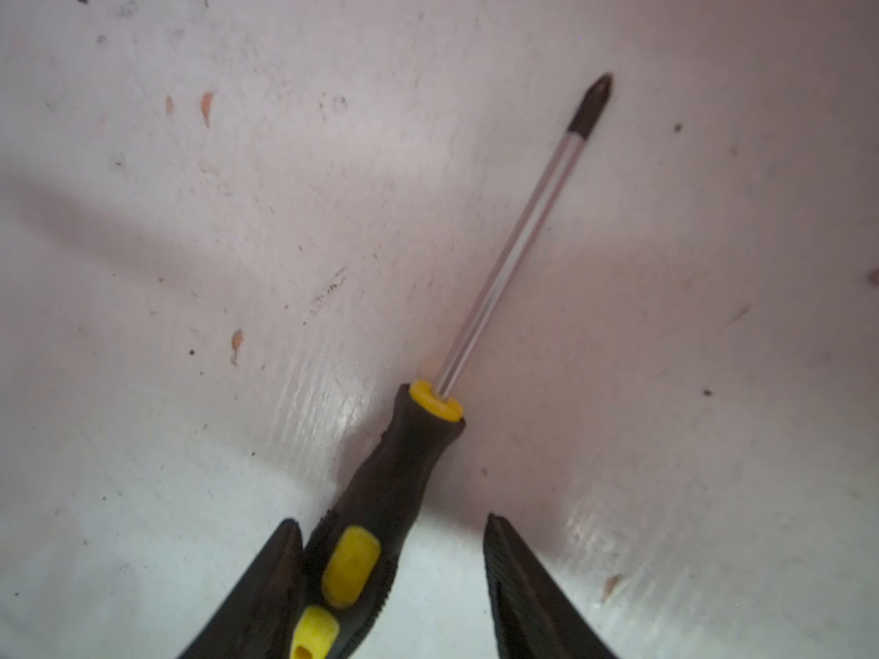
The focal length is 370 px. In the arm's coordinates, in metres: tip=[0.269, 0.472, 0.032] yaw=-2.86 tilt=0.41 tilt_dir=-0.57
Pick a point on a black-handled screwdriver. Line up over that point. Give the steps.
Black-handled screwdriver: at (359, 536)
Going straight down, the gripper lands at: (383, 539)
Gap right in the picture ≈ -0.005 m
Gap up in the picture ≈ 0.004 m
Picture right, in the arm's axes = (cos(yaw), sin(yaw)) = (cos(-2.86), sin(-2.86)) = (-0.961, -0.278)
Picture up, in the arm's axes = (-sin(yaw), cos(yaw)) = (0.278, -0.961)
Move = gap right · picture right + gap up · picture up = -0.005 · (-0.961, -0.278) + 0.004 · (0.278, -0.961) = (0.006, -0.002) m
Goal = tip + move = (0.269, 0.472) + (0.006, -0.002) = (0.275, 0.470) m
Length of the move = √(0.006² + (-0.002)²) = 0.006 m
Lined up before the move (within 0.02 m)? 0.006 < 0.02, so yes
